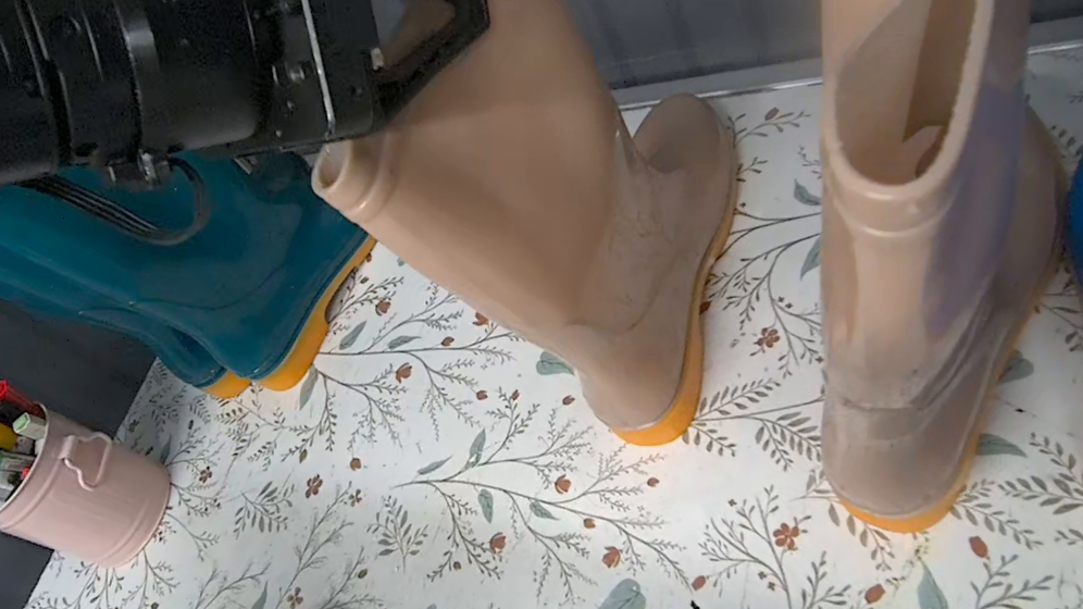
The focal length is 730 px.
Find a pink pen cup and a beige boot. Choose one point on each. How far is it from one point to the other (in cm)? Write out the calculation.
Pink pen cup: at (86, 505), depth ≈ 56.8 cm
Beige boot: at (564, 220), depth ≈ 32.7 cm
Difference across the image ≈ 39.3 cm
Depth difference = 56.8 - 32.7 = 24.1 cm
Distance = sqrt(difference across the image^2 + depth difference^2) = sqrt(39.3^2 + 24.1^2) = 46.1 cm
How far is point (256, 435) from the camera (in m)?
0.61
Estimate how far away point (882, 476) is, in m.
0.30
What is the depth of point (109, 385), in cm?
76.6
